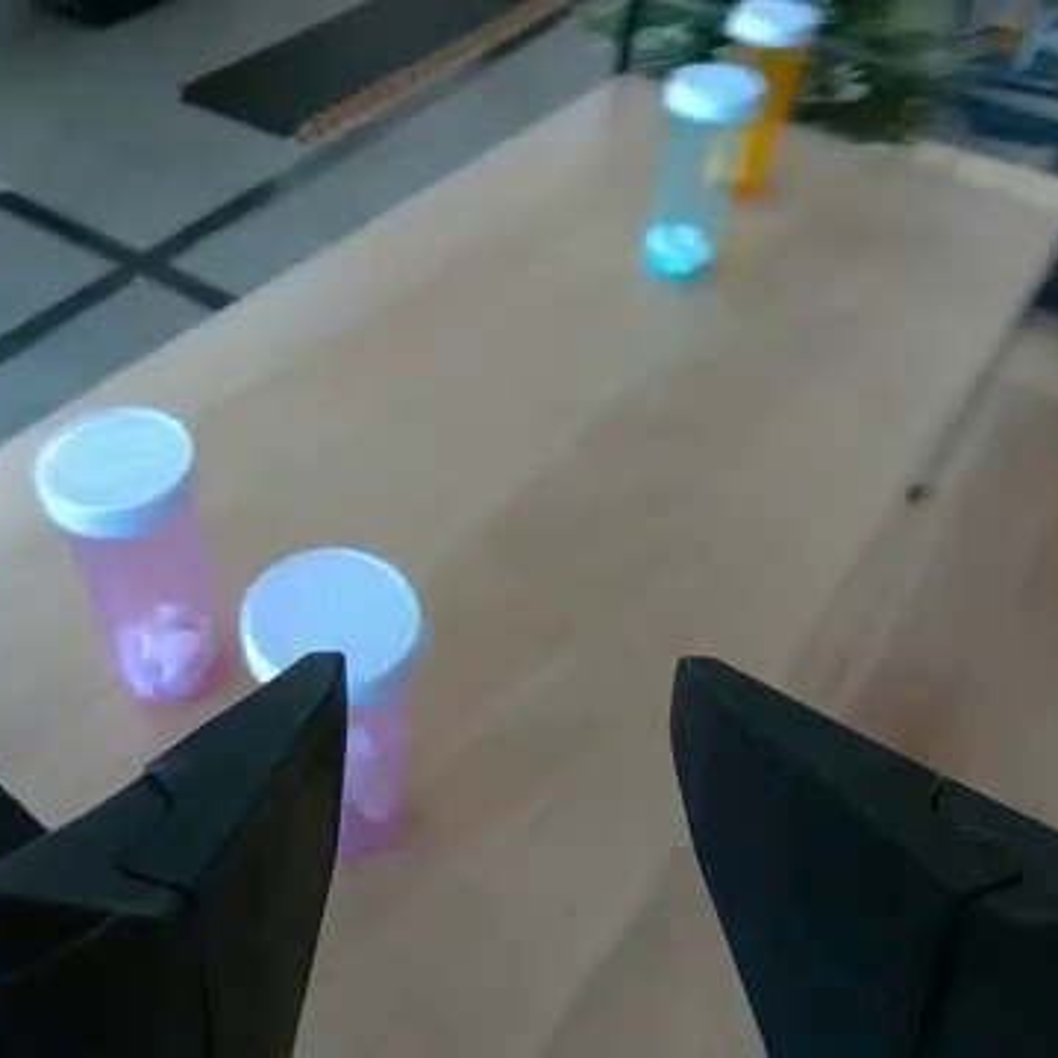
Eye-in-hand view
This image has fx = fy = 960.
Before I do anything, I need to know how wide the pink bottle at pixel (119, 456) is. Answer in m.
About 0.022 m
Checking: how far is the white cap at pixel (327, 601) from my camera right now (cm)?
About 14.4 cm
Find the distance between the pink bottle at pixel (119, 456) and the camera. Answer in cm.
About 16.3 cm
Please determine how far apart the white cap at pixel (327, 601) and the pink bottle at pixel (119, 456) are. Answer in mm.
About 48 mm
